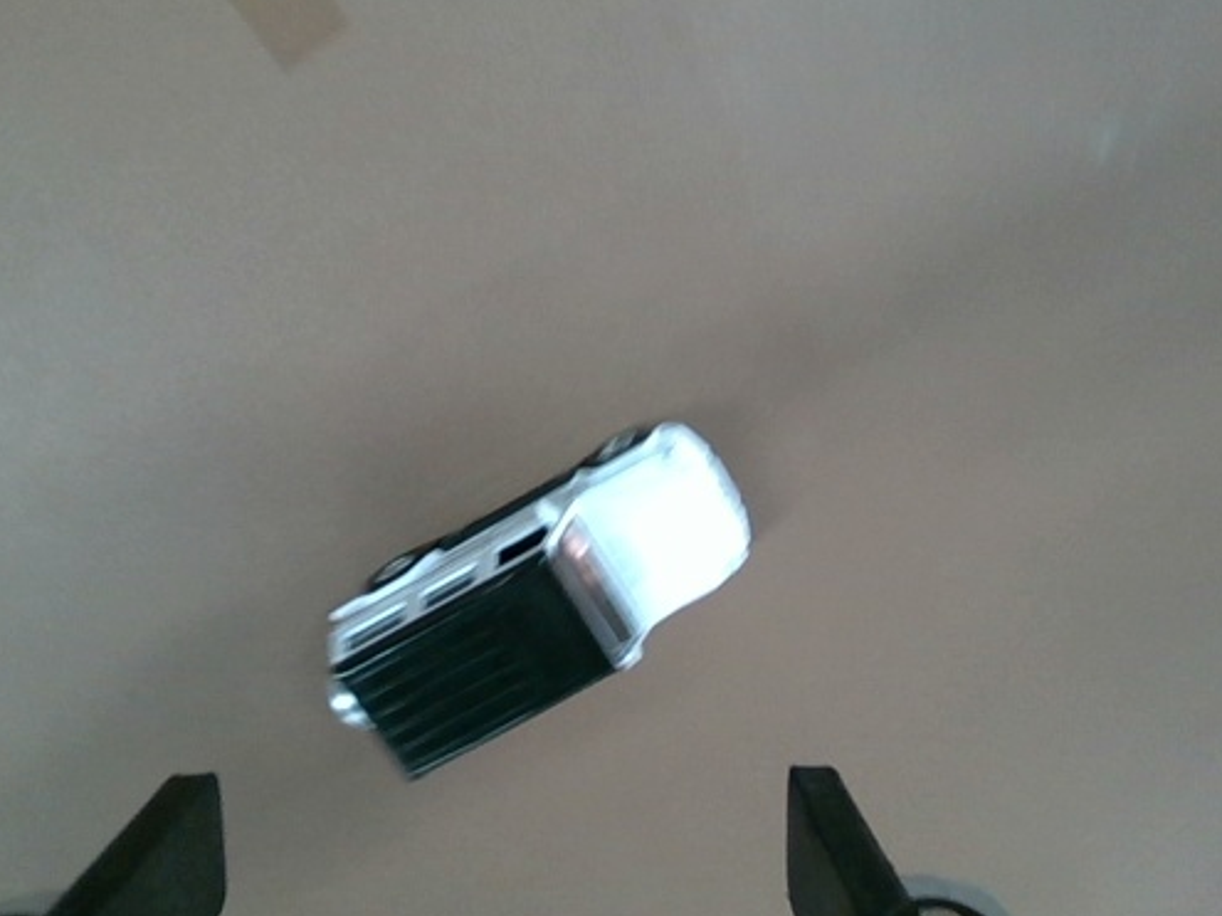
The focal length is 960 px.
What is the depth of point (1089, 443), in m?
0.309
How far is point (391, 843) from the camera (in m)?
0.337
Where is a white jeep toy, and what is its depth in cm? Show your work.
Position in the image: (534, 596)
Edges: (490, 517), (584, 688)
Apparent size = √((584 - 490)² + (688 - 517)²) = 195 px
Real size ≈ 5.9 cm
Depth = focal length · real size / apparent size = 960 · 5.9 / 195 = 29.0 cm
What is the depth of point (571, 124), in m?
0.279
